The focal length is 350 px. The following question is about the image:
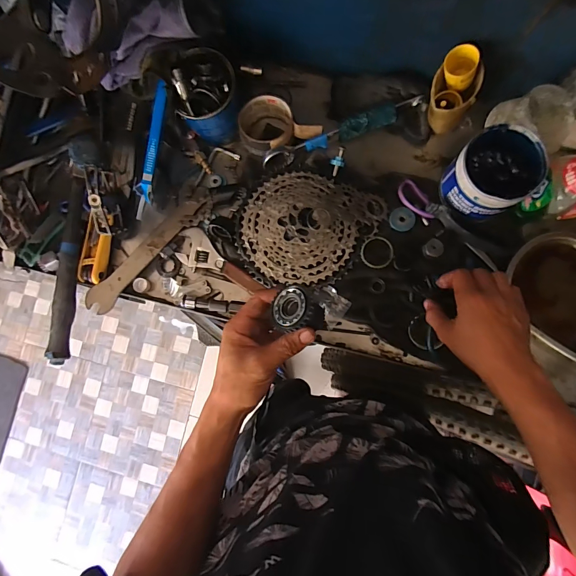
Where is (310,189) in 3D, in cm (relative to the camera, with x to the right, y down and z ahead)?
(3.5, -15.1, 53.4)

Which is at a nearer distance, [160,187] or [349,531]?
[349,531]

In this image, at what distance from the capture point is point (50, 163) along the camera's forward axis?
0.58 meters

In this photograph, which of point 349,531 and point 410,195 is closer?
point 349,531

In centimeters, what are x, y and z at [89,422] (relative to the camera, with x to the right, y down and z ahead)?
(-81.3, 55.2, 142.8)

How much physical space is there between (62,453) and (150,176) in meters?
1.44

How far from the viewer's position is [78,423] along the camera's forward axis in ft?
4.70

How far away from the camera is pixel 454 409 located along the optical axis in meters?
0.68

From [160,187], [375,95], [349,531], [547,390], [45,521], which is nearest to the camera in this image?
[349,531]

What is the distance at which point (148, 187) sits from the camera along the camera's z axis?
0.51 meters

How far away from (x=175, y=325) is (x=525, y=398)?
1315 millimetres

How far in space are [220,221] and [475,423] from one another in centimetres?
60.2

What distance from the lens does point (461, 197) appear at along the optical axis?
1.559 feet

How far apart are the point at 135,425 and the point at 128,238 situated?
110.8cm

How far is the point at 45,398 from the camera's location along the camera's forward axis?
1450 mm

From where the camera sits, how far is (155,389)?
1.43m

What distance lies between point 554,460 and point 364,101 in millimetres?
505

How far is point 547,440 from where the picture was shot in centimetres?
34.9

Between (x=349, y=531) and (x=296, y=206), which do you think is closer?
(x=349, y=531)

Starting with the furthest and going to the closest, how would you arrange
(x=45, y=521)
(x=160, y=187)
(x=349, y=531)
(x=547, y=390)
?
(x=45, y=521)
(x=160, y=187)
(x=547, y=390)
(x=349, y=531)

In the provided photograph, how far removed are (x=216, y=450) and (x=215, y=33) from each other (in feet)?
1.84

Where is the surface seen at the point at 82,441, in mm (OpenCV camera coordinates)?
(-841, 627, 1424)

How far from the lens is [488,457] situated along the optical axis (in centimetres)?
44.5
